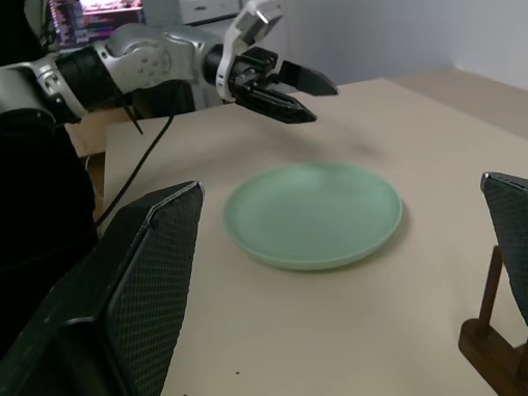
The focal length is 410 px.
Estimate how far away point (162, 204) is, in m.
0.079
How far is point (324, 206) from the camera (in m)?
0.457
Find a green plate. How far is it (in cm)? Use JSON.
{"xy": [285, 201], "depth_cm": 47.2}
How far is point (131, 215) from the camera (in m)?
0.075
